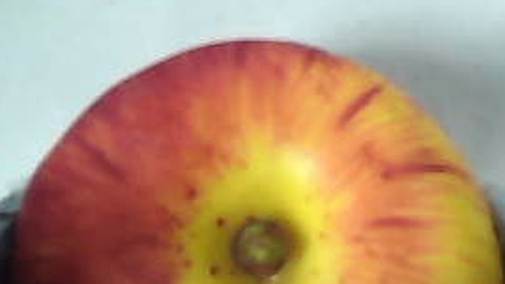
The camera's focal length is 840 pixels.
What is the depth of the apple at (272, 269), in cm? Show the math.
Real size ≈ 6.2 cm
Edges: (10, 269), (500, 269)
Apparent size = 500 - 10 = 490 px
Distance from the camera = focal length × real size / apparent size = 840 × 6.2 / 490 = 10.6 cm
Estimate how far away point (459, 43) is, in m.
0.169
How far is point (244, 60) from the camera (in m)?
0.112
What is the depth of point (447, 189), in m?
0.106
